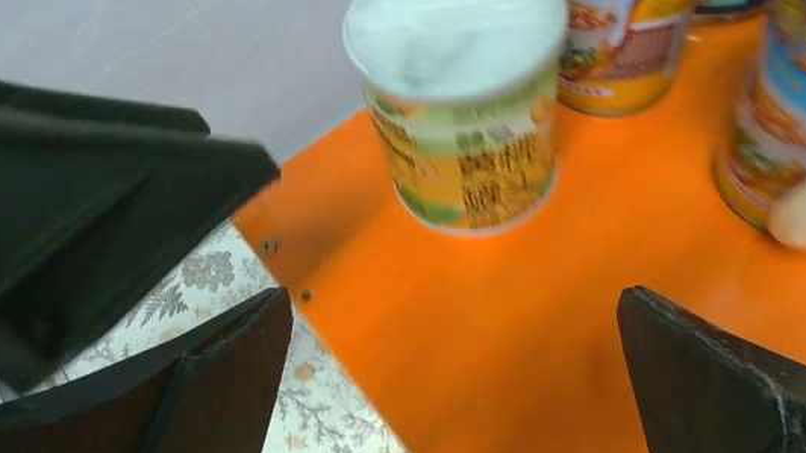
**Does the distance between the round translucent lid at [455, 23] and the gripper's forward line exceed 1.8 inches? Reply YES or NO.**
NO.

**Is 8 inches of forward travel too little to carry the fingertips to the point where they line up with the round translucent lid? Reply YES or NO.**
NO.

